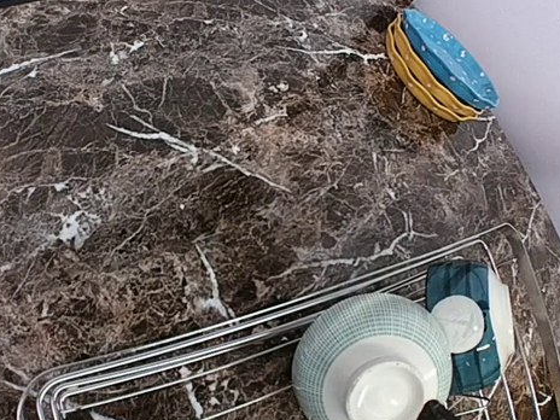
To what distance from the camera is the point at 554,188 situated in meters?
0.688

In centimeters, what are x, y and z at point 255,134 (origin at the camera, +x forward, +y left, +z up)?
(38.3, 2.3, 7.1)

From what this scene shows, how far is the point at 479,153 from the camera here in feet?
1.932

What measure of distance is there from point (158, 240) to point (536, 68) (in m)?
0.727

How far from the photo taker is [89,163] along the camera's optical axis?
294 millimetres

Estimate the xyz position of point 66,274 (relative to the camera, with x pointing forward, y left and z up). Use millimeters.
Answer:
(256, 145, -44)

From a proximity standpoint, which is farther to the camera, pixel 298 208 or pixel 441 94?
pixel 441 94

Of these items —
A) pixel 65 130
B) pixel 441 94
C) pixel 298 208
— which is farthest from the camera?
pixel 441 94

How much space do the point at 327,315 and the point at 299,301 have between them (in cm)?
8.1

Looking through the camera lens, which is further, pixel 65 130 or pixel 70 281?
pixel 65 130

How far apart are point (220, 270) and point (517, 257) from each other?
0.452m

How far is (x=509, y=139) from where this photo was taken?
73.1 centimetres

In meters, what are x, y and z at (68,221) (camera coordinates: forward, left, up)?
(0.270, 0.151, -0.008)

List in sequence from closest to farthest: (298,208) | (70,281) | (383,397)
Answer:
(383,397), (70,281), (298,208)

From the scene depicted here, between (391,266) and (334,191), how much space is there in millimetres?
94

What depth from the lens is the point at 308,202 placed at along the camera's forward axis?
0.382m

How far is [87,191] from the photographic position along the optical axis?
0.935 ft

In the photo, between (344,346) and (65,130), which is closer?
(344,346)

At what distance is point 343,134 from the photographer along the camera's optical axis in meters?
0.443

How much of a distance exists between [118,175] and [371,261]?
242 mm

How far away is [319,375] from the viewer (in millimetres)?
234

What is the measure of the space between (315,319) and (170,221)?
0.132m

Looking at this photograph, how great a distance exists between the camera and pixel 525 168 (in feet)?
2.375
